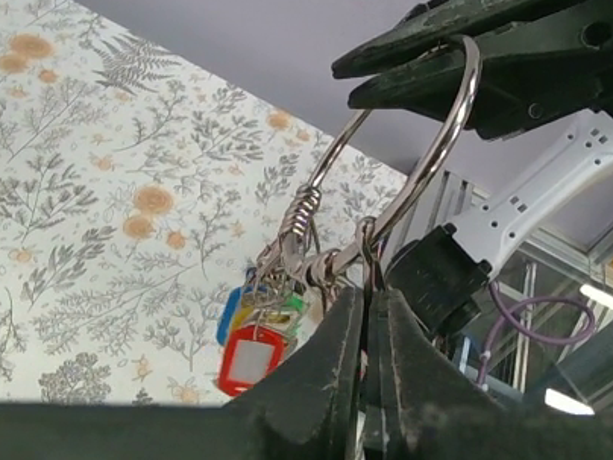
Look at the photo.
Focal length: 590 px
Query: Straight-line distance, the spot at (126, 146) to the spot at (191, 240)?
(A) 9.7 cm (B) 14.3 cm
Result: B
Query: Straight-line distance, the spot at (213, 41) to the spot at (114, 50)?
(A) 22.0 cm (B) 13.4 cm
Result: B
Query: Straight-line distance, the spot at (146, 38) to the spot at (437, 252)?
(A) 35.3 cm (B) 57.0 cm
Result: B
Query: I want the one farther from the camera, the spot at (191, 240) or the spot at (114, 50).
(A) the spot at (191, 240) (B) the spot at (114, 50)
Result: B
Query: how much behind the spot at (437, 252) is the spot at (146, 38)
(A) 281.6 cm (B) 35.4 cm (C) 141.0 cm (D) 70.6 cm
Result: B
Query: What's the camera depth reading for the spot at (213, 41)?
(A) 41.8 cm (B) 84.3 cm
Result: B
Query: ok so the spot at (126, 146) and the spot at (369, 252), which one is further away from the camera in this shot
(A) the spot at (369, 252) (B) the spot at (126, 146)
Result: B
